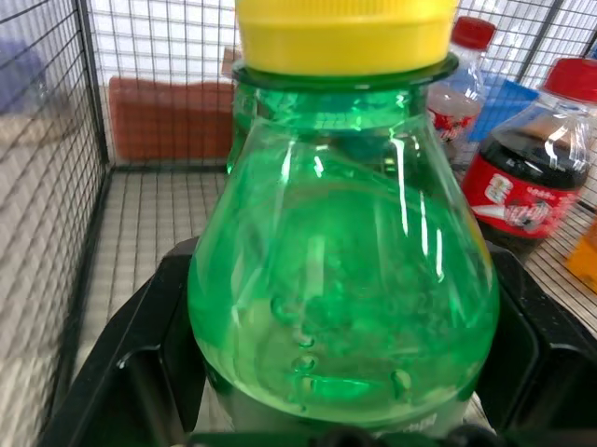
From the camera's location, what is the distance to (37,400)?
171 millimetres

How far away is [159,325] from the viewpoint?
0.201 feet

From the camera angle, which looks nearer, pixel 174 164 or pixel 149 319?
pixel 149 319

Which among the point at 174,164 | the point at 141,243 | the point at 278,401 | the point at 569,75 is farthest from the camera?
the point at 174,164

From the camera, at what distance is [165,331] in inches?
2.37

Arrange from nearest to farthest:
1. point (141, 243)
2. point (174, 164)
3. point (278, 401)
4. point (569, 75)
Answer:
point (278, 401), point (569, 75), point (141, 243), point (174, 164)

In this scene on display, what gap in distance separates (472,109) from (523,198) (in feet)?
0.389

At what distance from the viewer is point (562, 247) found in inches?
13.76

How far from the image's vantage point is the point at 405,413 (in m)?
0.060

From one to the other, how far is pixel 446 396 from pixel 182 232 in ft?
0.831

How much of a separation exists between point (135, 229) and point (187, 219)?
40 mm

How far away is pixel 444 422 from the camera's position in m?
0.062

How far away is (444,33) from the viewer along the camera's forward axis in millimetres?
56

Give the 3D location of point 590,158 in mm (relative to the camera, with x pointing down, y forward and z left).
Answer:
(-36, 196, -158)

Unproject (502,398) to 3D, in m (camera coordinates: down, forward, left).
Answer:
(0.032, 0.067, -0.038)

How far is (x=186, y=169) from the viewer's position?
352 millimetres

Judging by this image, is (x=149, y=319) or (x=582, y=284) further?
(x=582, y=284)

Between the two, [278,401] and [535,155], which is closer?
[278,401]

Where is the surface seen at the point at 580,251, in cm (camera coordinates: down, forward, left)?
(2.2, 30.8, -24.0)

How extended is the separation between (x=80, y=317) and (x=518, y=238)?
0.258 metres

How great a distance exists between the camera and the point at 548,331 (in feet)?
0.203

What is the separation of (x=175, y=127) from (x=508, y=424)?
13.41 inches
